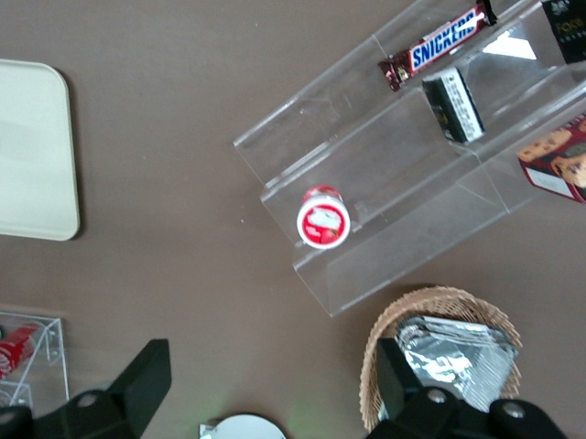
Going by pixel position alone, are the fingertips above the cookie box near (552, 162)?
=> no
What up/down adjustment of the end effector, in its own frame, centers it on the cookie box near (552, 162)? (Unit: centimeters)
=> 8 up
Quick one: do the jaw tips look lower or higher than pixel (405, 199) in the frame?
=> lower
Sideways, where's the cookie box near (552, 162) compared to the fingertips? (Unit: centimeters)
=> 23 right
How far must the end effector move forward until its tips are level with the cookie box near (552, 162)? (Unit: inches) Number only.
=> 6
